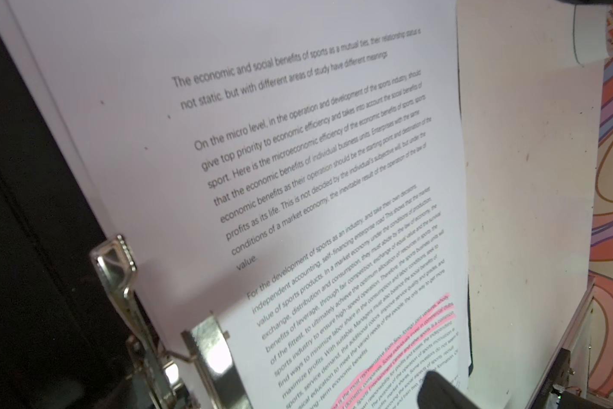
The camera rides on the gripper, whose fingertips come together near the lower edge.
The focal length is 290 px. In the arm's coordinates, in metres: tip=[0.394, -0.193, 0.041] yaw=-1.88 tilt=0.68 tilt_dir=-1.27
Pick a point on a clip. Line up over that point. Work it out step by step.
Clip: pixel (227, 377)
Where the gripper would land: (228, 355)
Offset right in the image ≈ -0.013 m
Offset up in the image ≈ 0.008 m (measured in the arm's xy plane; from this camera angle, the point appears below the landing spot)
Image right, in the arm's axes = (cos(yaw), sin(yaw)) = (cos(-1.88), sin(-1.88)) = (-0.304, -0.953)
Image up, in the arm's axes = (-sin(yaw), cos(yaw)) = (0.953, -0.304)
Move = offset right * image right + offset up * image up = -0.013 * (-0.304, -0.953) + 0.008 * (0.953, -0.304) = (0.012, 0.010) m
Goal = tip + move = (0.394, -0.193) + (0.012, 0.010) = (0.406, -0.183) m
Length of the move = sqrt(0.012^2 + 0.010^2) = 0.016 m
Already lined up (within 0.02 m)? 0.016 < 0.02, so yes
